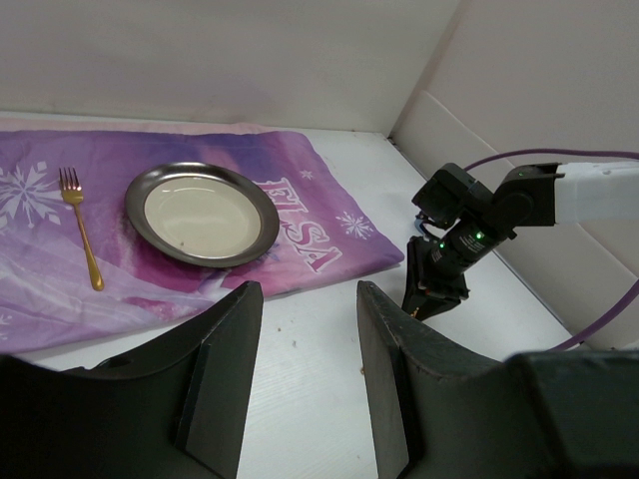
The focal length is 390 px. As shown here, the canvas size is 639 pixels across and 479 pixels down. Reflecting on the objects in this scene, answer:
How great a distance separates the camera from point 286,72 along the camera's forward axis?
802 millimetres

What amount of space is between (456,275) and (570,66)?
525 mm

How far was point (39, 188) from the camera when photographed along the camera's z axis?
517 mm

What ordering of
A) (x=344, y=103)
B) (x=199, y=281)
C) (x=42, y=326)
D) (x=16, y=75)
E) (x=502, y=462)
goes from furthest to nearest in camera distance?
(x=344, y=103) → (x=16, y=75) → (x=199, y=281) → (x=42, y=326) → (x=502, y=462)

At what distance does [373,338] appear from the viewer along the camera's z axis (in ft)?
0.337

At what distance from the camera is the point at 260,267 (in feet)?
1.854

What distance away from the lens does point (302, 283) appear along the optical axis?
569mm

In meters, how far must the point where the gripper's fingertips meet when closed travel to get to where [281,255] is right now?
0.454

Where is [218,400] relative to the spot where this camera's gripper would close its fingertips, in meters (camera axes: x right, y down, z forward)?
(-0.018, 0.019, -0.061)

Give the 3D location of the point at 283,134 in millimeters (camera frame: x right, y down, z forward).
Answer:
(-85, -239, 843)

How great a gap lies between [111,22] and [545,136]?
2.702ft

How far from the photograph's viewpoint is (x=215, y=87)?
0.751 meters

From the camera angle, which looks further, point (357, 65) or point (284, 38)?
point (357, 65)

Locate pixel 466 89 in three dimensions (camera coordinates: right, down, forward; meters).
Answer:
(0.346, -0.374, 0.930)

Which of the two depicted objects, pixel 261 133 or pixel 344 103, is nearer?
pixel 261 133

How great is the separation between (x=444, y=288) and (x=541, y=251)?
0.420 m

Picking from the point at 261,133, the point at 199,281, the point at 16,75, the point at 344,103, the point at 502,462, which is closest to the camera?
the point at 502,462

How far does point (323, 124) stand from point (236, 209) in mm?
432

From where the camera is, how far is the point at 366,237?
0.716 metres

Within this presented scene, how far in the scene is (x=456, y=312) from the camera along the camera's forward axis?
675 mm

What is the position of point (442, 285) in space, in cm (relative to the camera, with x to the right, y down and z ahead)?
(16.9, 5.7, 54.8)

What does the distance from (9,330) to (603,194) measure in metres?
0.613

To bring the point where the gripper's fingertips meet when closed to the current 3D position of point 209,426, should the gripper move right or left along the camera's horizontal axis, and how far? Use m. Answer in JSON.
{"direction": "left", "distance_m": 0.018}

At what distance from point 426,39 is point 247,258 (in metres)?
0.725

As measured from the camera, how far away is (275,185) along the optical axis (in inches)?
28.50

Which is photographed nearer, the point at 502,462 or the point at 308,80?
the point at 502,462

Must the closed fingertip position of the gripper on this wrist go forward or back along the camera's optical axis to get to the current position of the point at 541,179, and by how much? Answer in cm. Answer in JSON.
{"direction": "forward", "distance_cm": 26.1}
